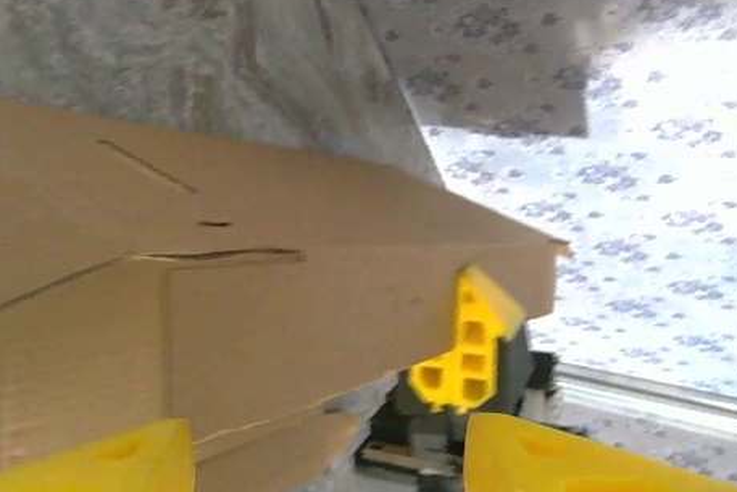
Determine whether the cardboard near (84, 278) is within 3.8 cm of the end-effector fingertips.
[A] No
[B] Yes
[A] No
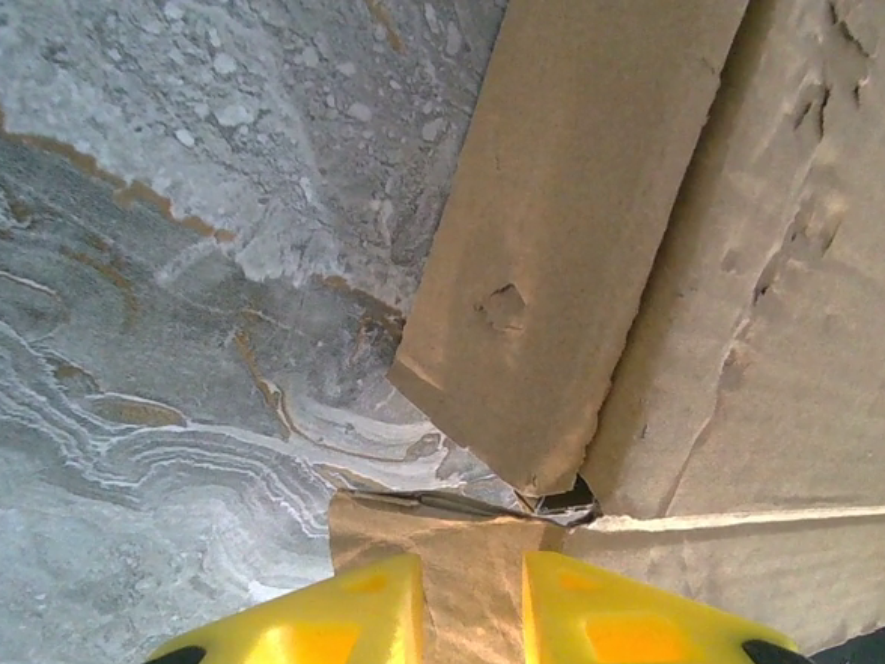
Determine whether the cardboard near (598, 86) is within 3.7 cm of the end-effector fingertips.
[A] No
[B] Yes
[A] No
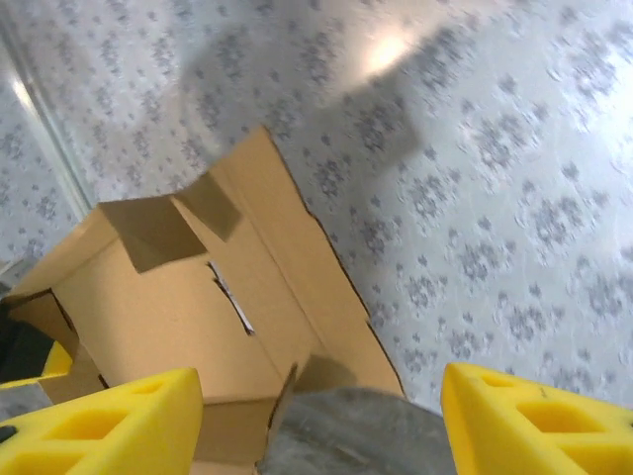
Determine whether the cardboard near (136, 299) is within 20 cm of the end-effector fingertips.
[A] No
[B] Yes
[A] No
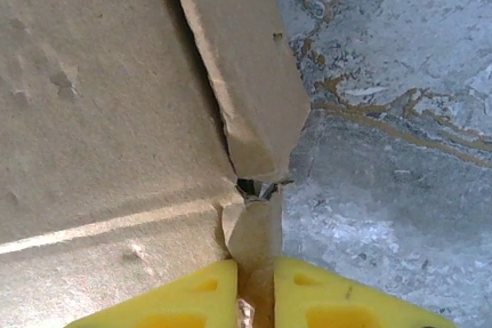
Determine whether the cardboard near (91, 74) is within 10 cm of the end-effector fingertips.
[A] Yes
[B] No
[A] Yes
